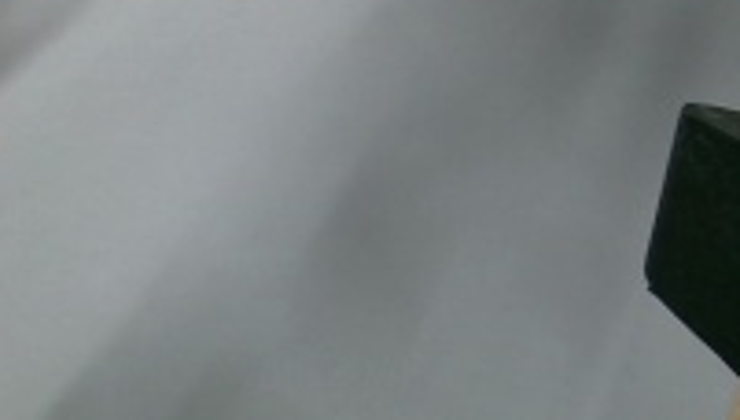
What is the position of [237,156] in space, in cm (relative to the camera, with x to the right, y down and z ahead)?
(-2.8, -1.1, 16.5)

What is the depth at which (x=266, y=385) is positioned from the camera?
14.1 centimetres

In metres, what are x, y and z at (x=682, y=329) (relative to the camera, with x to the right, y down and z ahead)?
(0.058, 0.022, 0.167)

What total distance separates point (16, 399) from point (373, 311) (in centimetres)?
6.6

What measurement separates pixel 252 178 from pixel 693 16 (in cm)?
12.6

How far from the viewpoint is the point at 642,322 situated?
0.543ft

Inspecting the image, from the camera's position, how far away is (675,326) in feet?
0.548

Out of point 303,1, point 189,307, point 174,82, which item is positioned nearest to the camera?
point 189,307

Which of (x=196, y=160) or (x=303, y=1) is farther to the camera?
(x=303, y=1)

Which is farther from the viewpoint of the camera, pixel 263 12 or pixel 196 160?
pixel 263 12

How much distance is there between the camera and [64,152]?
0.156 m

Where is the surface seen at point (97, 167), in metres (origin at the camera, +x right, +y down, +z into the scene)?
(-0.055, -0.008, 0.156)

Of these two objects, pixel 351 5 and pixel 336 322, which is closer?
pixel 336 322

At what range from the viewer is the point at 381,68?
18.6cm

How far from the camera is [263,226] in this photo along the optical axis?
158mm

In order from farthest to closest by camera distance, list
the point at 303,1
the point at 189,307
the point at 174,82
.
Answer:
the point at 303,1 → the point at 174,82 → the point at 189,307

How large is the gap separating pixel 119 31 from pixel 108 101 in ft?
0.068

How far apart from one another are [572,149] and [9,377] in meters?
0.126

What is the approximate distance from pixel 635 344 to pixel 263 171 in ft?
0.256

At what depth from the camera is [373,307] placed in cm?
15.4

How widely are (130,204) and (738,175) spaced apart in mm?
107

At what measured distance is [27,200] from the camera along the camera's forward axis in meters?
0.148

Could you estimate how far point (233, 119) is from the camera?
0.169 meters
